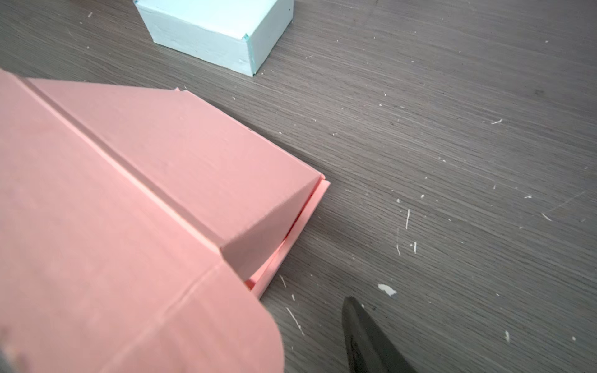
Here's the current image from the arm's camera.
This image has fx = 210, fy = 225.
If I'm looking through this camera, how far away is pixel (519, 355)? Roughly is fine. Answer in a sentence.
Its depth is about 0.14 meters.
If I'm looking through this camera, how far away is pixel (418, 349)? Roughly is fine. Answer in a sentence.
Its depth is about 0.14 meters.
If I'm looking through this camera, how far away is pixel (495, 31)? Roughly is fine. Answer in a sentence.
Its depth is about 0.24 meters.
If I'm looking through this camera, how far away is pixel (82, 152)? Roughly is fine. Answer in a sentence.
Its depth is about 0.08 meters.
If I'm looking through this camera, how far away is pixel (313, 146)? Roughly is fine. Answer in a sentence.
Its depth is about 0.20 meters.
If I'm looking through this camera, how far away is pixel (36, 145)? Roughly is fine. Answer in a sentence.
Its depth is about 0.08 meters.
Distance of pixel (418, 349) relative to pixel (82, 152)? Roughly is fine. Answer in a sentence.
It's about 0.22 meters.
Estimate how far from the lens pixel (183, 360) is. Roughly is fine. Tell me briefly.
Roughly 0.05 meters.
